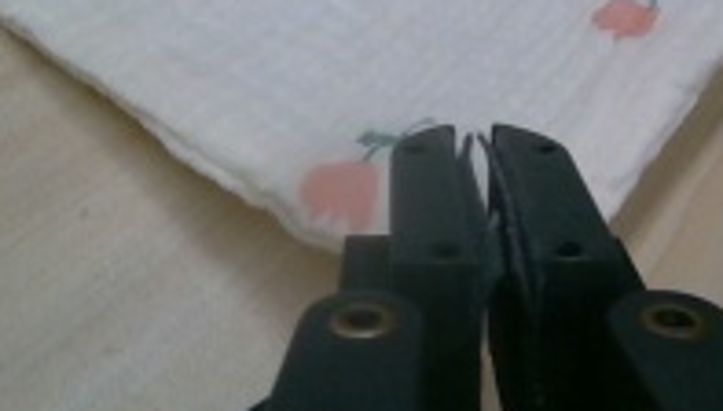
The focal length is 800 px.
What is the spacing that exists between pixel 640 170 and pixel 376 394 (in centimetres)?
11.7

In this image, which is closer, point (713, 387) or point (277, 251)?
point (713, 387)

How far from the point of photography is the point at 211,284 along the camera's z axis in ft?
0.45

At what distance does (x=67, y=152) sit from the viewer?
0.14 m

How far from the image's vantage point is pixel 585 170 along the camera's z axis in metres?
0.16

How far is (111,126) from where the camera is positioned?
14.6cm

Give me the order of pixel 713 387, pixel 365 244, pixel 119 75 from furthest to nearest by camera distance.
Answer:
pixel 119 75
pixel 365 244
pixel 713 387

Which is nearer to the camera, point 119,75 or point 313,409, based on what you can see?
point 313,409

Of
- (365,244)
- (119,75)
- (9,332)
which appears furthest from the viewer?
(119,75)

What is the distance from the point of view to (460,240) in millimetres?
82

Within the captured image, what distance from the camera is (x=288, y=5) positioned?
16.8cm

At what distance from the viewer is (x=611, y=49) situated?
0.575 ft

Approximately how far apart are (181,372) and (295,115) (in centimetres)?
5.0

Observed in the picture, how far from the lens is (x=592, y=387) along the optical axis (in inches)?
3.00

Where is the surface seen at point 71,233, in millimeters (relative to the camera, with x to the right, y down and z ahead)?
(-48, 4, 135)

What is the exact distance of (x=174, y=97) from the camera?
0.468ft

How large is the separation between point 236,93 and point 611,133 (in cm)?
7.7

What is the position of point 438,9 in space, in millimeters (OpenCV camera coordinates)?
(18, -44, 176)

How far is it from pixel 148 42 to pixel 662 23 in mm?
117

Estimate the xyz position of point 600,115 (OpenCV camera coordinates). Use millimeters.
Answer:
(50, -19, 165)

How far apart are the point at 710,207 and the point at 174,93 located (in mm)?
114

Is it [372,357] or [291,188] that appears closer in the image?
[372,357]
